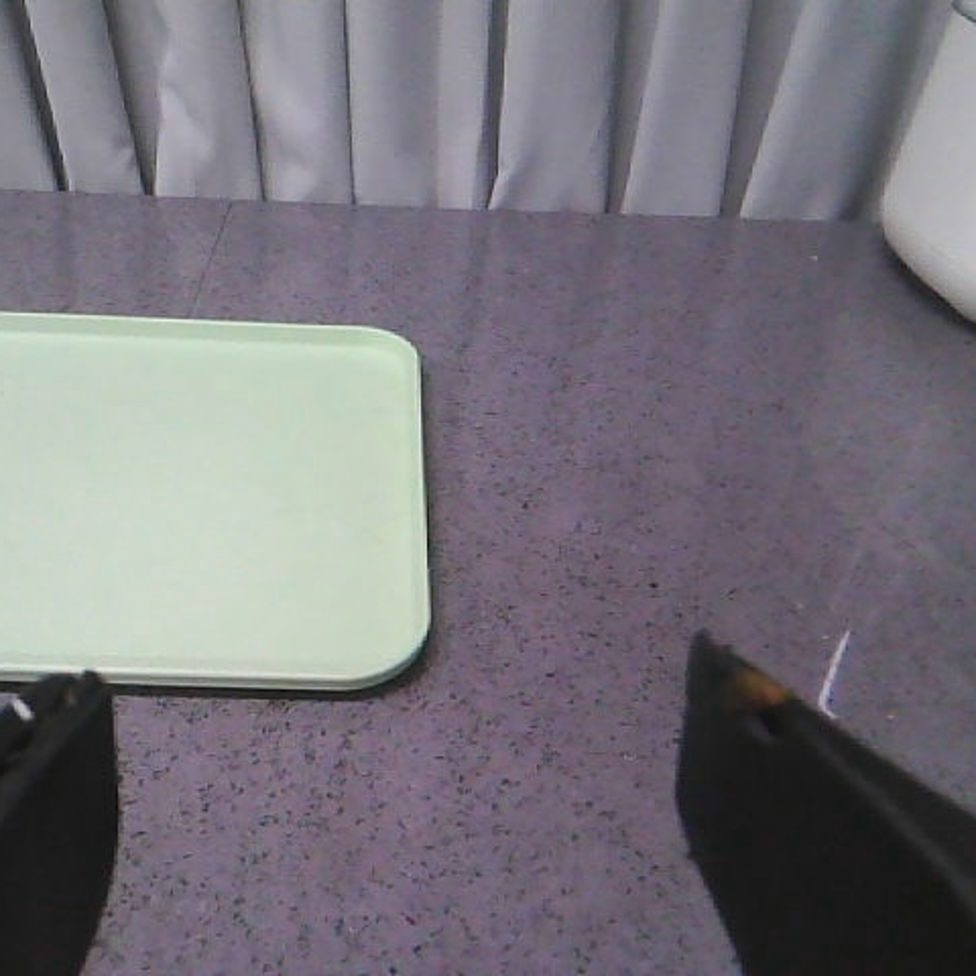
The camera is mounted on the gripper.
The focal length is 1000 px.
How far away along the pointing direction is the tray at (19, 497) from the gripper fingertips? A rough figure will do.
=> 32 cm
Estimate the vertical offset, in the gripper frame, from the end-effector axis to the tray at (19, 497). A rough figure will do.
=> down: 10 cm
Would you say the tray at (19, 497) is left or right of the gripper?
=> left
